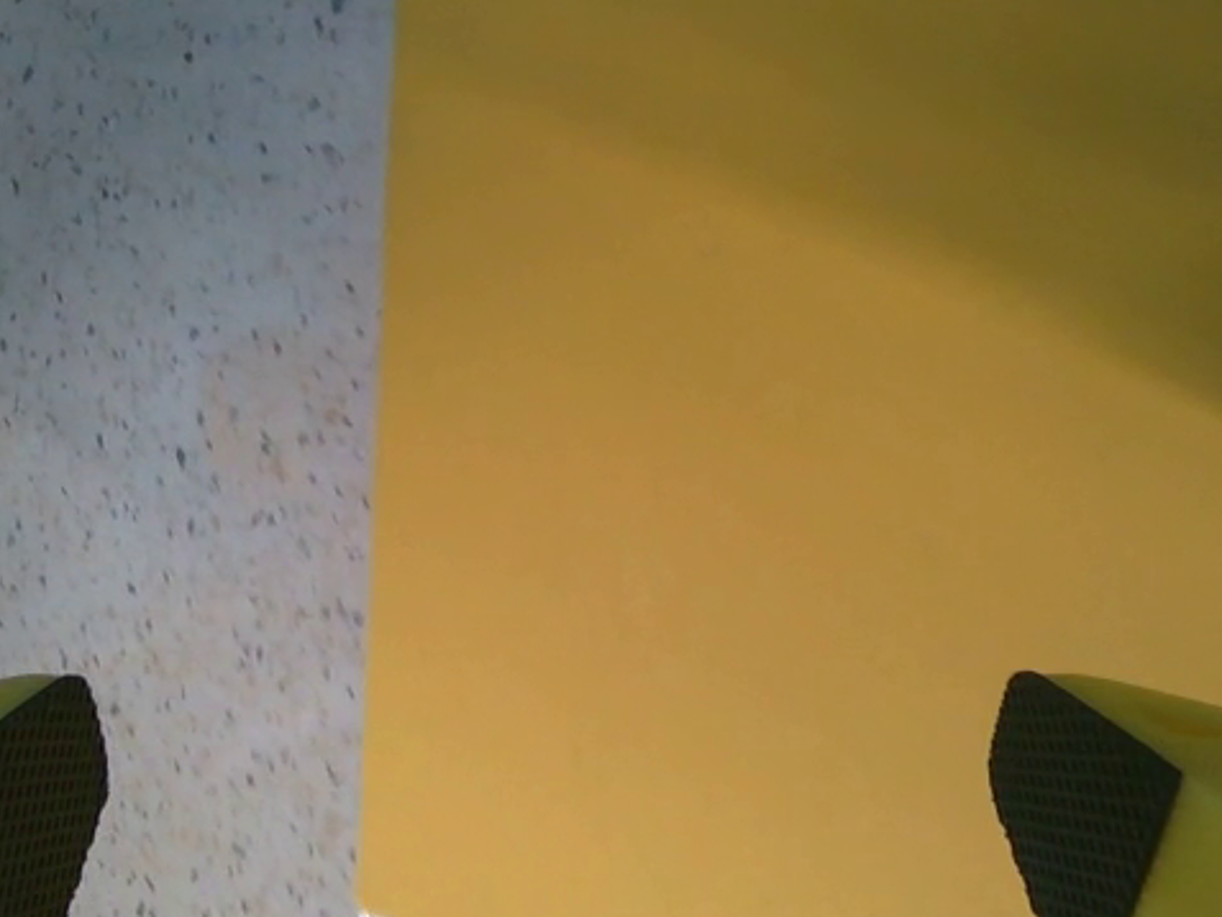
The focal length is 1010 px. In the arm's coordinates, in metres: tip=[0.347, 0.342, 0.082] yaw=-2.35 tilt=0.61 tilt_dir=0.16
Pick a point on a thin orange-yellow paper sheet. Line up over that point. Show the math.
Thin orange-yellow paper sheet: at (867, 316)
Where the gripper would land: (775, 527)
Offset right in the picture ≈ 0.013 m
Offset up in the picture ≈ 0.032 m
Picture right, in the arm's axes = (cos(yaw), sin(yaw)) = (cos(-2.35), sin(-2.35)) = (-0.703, -0.711)
Picture up, in the arm's axes = (-sin(yaw), cos(yaw)) = (0.711, -0.703)
Move = offset right · picture right + offset up · picture up = 0.013 · (-0.703, -0.711) + 0.032 · (0.711, -0.703) = (0.014, -0.032) m
New position = tip + move = (0.347, 0.342) + (0.014, -0.032) = (0.361, 0.310) m
Length of the move = √(0.014² + (-0.032)²) = 0.035 m
Lined up before the move (within 0.02 m)? 0.035 ≥ 0.02, so no
